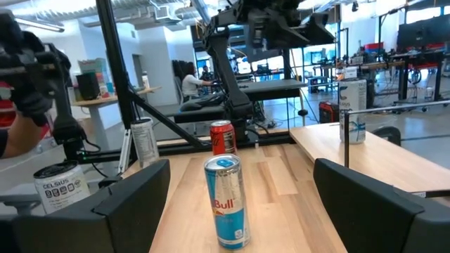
Give the straight-line distance between the canned beverage located at (222,165) and the tool tip. Tell me briefly. About 8.3 inches straight-line.
